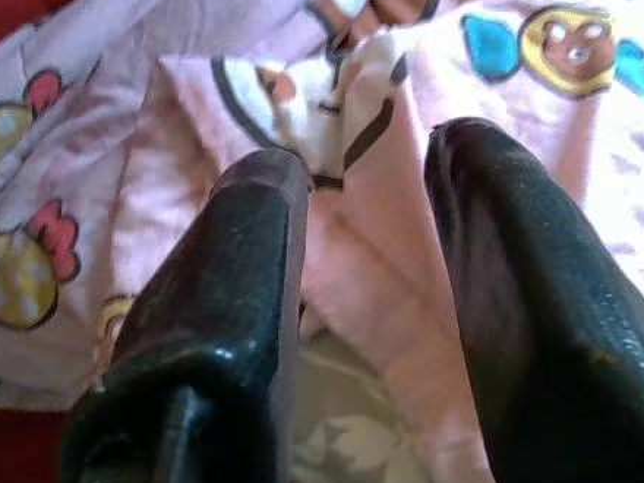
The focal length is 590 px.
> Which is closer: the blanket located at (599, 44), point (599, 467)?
point (599, 467)
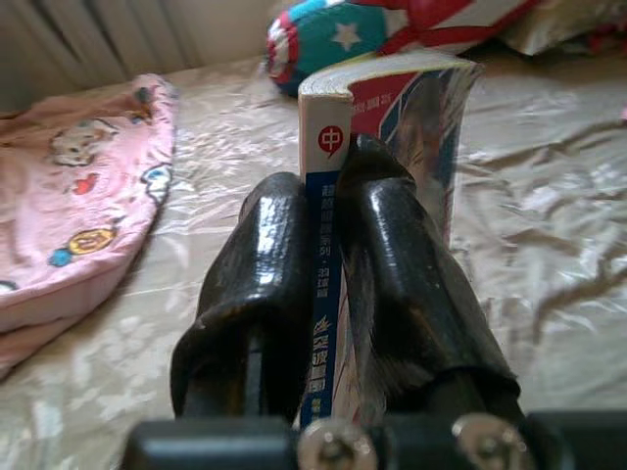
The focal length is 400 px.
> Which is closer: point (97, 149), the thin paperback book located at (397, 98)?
the thin paperback book located at (397, 98)
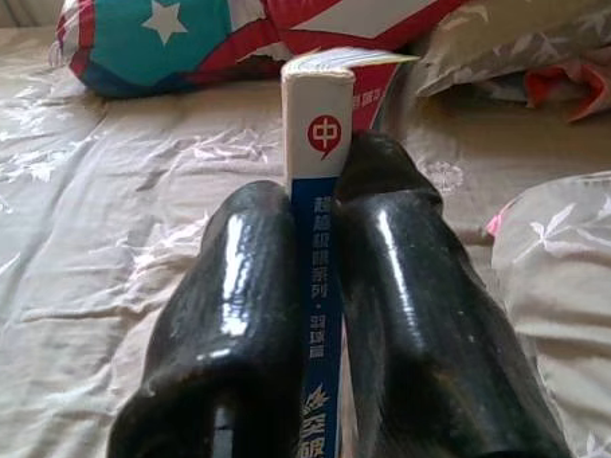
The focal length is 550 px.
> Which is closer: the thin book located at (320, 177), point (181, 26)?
the thin book located at (320, 177)
